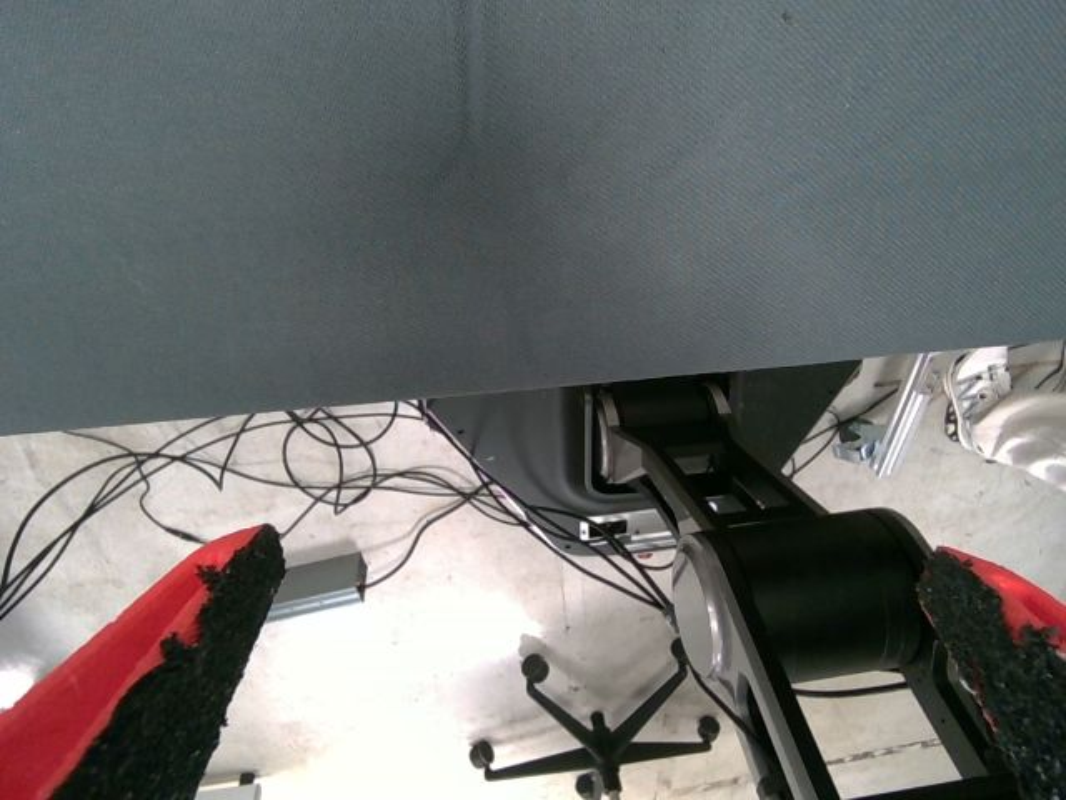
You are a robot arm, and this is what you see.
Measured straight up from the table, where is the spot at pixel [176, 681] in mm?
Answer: It's 101 millimeters up.
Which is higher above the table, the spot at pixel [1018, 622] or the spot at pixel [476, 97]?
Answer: It's the spot at pixel [1018, 622].
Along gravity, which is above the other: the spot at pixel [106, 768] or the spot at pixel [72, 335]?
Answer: The spot at pixel [106, 768] is higher.
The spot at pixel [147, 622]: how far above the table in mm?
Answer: It's 97 millimeters up.
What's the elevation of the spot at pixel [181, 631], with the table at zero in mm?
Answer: Its height is 97 millimeters.
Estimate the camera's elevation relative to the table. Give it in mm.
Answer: The camera is at 149 millimeters.
